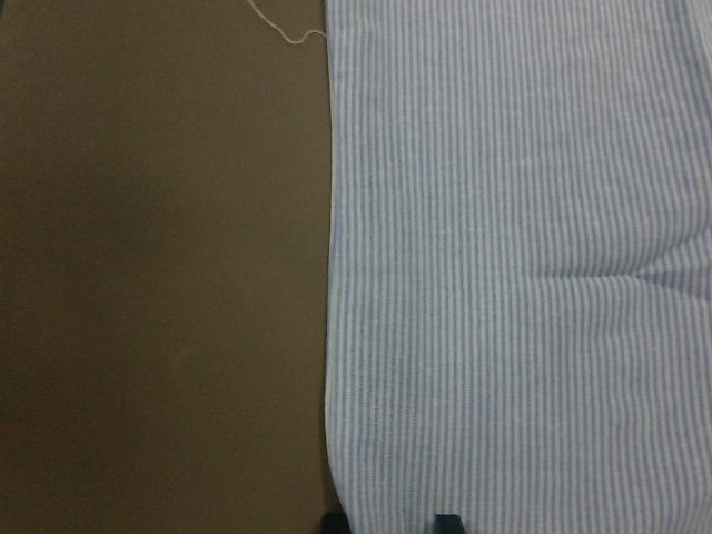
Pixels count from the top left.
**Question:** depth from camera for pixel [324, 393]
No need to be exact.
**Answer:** roughly 0.17 m

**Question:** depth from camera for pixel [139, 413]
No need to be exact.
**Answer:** roughly 0.16 m

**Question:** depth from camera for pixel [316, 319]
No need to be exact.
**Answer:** roughly 0.17 m

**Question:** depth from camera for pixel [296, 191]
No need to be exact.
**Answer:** roughly 0.18 m

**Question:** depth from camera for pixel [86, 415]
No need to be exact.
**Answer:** roughly 0.16 m

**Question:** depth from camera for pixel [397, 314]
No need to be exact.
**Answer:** roughly 0.17 m

